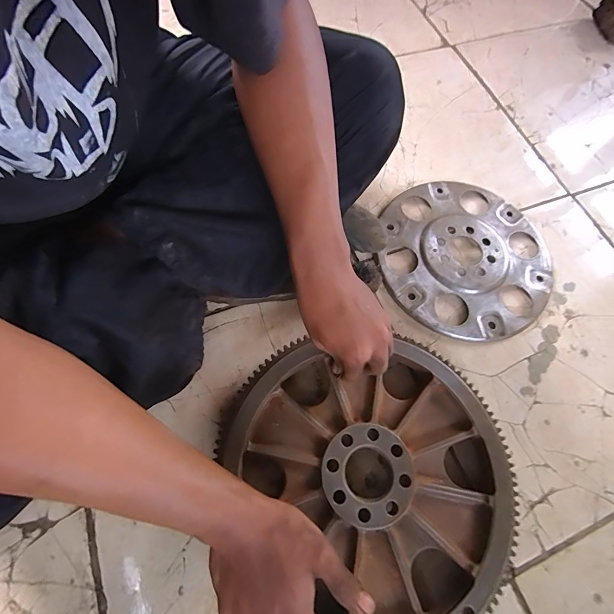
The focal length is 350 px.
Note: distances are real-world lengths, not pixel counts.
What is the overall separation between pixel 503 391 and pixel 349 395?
0.214 metres

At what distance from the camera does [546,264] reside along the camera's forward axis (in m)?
0.529

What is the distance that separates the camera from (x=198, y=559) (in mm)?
371

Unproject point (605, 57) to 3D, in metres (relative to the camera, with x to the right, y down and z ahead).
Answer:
(0.630, -0.527, 0.723)

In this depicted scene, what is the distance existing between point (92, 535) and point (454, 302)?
0.518 metres

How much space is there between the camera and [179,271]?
0.388m

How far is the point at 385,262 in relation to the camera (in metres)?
0.509

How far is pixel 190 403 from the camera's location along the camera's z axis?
0.427m

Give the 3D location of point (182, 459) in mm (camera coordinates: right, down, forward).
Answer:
(-100, 122, 282)

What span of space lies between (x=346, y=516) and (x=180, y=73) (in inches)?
19.77

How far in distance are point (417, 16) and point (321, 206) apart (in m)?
0.751

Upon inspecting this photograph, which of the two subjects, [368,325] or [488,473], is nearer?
[368,325]

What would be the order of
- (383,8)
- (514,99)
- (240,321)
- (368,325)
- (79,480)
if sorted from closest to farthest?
(79,480)
(368,325)
(240,321)
(514,99)
(383,8)

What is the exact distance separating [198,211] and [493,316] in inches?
16.17

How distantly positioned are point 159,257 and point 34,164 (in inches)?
6.16

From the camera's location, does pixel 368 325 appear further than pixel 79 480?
Yes

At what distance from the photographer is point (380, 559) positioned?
349 millimetres

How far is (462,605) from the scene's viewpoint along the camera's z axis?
0.331m

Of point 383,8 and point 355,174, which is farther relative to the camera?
point 383,8

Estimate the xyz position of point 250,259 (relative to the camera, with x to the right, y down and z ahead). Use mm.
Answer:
(-65, -56, 399)

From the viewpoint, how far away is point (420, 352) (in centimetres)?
42.2

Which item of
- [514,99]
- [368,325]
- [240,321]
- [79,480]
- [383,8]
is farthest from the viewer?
[383,8]

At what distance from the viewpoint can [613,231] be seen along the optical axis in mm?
576
